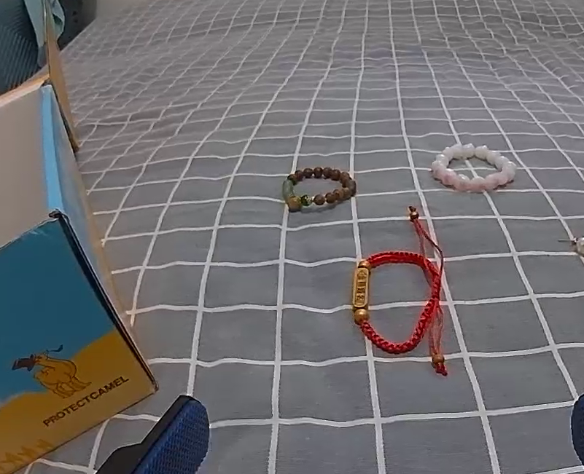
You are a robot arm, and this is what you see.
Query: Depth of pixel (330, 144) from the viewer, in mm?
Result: About 410 millimetres from the camera.
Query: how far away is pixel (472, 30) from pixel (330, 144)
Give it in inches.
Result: About 22.6 inches, straight-line.
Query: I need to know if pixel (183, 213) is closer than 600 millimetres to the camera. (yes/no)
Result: Yes.
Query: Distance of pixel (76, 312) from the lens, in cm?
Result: Roughly 17.6 centimetres.
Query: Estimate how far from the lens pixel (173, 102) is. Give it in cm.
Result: Its depth is about 58.7 centimetres.
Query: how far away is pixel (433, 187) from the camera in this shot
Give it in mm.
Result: Estimated at 327 millimetres.
